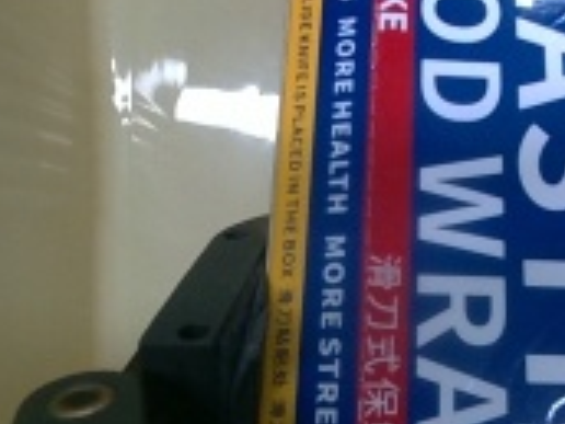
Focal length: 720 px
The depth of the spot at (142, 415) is 7 centimetres.
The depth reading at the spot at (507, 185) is 9 centimetres.
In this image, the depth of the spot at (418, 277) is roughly 8 centimetres.
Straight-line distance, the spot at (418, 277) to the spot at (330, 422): 2 centimetres.
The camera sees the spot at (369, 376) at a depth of 8 centimetres.
